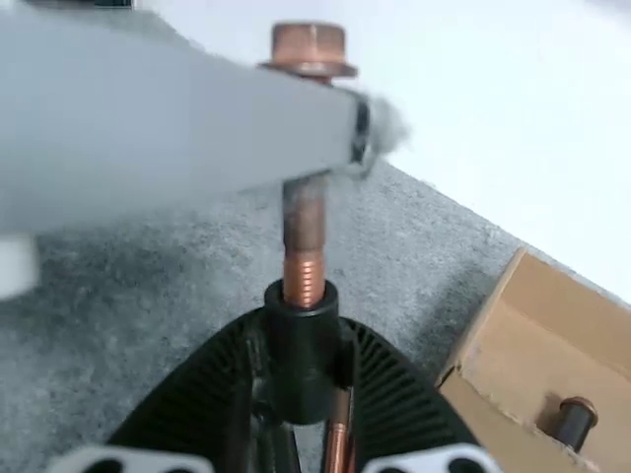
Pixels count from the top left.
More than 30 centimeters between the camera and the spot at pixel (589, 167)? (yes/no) yes
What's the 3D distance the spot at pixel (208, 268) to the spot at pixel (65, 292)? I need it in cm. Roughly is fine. approximately 8 centimeters
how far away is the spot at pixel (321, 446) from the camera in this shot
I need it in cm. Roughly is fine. approximately 22 centimeters
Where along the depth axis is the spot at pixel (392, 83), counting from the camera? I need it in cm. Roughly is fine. approximately 48 centimeters
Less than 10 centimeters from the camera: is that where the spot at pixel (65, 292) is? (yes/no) no
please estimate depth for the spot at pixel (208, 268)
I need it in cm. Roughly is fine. approximately 29 centimeters
